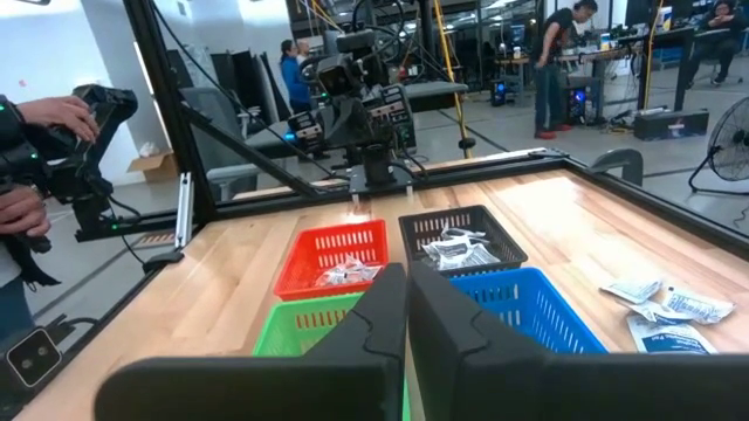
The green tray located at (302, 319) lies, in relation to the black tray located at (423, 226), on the left side of it in the image.
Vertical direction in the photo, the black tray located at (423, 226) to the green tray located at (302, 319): down.
